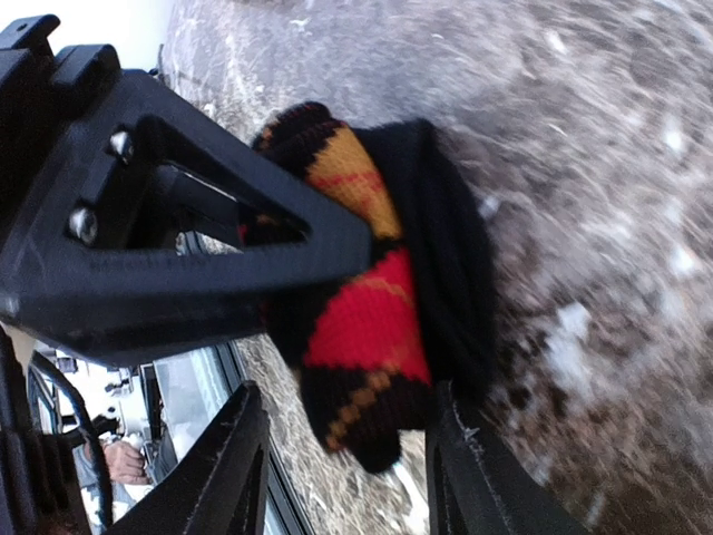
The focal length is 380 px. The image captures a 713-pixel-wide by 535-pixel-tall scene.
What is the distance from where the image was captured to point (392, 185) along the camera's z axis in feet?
0.29

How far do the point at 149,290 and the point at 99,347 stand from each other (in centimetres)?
2.8

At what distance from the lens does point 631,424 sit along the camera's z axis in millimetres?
55

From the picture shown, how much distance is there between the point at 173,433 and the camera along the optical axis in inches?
21.52

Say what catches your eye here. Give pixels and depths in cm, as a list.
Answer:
- dark brown white-veined marble table (579, 168): 6.3 cm

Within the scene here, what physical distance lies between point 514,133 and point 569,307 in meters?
0.04

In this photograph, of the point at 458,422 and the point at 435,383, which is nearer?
the point at 458,422

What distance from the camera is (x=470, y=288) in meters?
0.08

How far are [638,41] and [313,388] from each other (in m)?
0.09

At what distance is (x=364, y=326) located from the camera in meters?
0.07

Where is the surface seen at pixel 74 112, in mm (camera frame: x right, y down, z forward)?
(-60, -35, 65)

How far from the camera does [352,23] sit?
114 mm

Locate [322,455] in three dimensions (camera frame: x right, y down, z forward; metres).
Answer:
(-0.010, 0.081, 0.153)

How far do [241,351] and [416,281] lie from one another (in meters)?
0.17

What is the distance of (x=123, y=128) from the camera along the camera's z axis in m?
0.07

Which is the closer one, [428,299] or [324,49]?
[428,299]

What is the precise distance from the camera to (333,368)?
7.1cm

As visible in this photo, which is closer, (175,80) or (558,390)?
(558,390)
